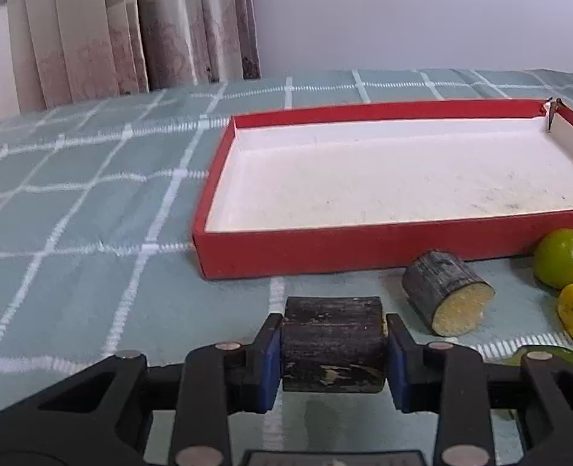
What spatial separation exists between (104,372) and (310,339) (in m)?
0.063

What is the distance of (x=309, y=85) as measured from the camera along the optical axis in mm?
555

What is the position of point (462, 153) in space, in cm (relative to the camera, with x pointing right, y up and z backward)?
(15.2, 6.9, -37.0)

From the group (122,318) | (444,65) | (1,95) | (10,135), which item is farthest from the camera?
(444,65)

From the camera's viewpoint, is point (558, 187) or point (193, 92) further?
point (193, 92)

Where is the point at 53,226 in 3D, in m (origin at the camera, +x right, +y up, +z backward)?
(-0.191, 0.004, -0.337)

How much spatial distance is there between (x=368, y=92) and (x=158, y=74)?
1.796 ft

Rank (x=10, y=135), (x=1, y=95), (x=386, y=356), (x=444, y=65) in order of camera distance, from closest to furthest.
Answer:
(x=386, y=356), (x=10, y=135), (x=1, y=95), (x=444, y=65)

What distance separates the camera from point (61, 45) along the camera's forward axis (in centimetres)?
71.8

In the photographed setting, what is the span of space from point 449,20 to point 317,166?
0.978m

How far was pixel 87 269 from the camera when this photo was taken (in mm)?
287

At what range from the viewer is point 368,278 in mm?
258

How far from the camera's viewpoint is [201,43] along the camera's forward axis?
941 millimetres

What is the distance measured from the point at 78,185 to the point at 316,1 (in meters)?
1.015

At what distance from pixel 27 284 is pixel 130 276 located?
82 millimetres

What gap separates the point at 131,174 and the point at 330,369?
324mm

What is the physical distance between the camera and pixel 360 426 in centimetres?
18.2

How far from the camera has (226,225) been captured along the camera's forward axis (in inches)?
12.32

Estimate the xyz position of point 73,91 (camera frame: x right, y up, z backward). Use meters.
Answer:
(-0.406, 0.258, -0.758)

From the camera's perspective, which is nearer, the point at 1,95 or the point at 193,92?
the point at 193,92

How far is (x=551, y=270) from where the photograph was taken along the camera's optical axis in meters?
0.221

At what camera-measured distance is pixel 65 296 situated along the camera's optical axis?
268mm

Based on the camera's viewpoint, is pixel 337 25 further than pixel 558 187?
Yes
